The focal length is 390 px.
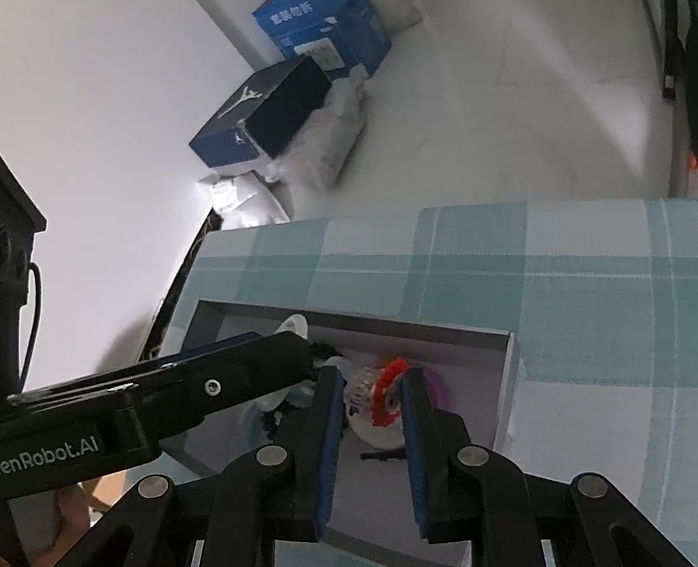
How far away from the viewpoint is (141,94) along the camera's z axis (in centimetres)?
84.6

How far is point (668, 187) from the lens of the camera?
1.814ft

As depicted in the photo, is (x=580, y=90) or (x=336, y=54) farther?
(x=336, y=54)

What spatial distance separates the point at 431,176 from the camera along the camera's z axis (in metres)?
0.849

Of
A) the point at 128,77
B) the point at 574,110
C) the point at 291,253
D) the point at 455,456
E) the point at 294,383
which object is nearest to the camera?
the point at 455,456

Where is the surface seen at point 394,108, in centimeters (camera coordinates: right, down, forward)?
(12.5, -49.6, 103.1)

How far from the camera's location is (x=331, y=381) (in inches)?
4.36

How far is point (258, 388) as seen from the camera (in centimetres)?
12.1

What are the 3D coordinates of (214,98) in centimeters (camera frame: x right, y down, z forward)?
(-40.6, -54.5, 103.0)

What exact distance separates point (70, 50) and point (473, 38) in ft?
3.866

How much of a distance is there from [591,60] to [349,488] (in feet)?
3.690

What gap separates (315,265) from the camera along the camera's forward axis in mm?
280

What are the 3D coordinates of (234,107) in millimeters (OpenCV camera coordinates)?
(-319, -479, 971)

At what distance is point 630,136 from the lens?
0.639m

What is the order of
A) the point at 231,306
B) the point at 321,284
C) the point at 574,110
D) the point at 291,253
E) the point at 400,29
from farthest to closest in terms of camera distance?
the point at 400,29
the point at 574,110
the point at 291,253
the point at 321,284
the point at 231,306

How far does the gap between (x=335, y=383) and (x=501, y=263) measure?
0.142 m

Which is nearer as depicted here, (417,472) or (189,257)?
(417,472)

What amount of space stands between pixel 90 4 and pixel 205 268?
0.919 m

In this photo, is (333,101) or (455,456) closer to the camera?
(455,456)

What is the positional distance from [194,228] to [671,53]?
1284 millimetres

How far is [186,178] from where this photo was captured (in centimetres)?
100.7

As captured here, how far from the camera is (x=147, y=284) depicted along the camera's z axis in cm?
95.3
